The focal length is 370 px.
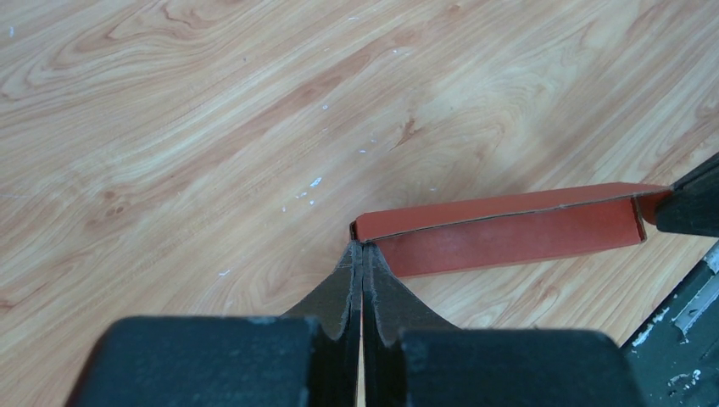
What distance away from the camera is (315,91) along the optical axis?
0.830 ft

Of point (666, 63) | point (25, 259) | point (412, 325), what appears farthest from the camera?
point (666, 63)

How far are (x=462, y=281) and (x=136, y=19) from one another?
28.1 cm

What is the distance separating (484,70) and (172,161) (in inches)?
8.97

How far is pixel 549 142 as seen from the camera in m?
0.268

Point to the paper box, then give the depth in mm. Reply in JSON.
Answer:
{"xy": [509, 229], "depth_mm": 150}

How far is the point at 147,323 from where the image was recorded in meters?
0.033

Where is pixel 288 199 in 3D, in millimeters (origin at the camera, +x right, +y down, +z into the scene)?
(-50, -5, 235)

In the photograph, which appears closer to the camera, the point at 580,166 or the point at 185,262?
the point at 185,262

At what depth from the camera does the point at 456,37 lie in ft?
0.909

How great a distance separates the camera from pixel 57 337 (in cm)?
20.1

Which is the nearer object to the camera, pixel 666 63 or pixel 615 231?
pixel 615 231

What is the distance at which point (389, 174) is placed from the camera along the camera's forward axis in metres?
0.247

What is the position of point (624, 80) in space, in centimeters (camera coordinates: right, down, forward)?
(20.6, -10.1, 28.9)

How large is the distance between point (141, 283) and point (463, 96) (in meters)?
0.245

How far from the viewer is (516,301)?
9.44 inches

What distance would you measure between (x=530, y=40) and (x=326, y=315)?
0.963 ft

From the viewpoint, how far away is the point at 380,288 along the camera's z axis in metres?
0.096
